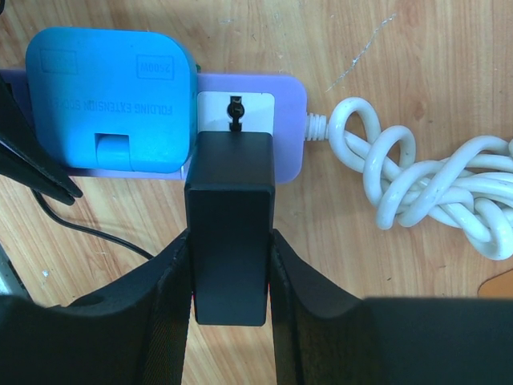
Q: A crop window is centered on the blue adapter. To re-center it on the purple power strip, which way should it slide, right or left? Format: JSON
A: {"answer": "right"}
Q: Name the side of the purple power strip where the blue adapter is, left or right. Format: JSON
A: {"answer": "left"}
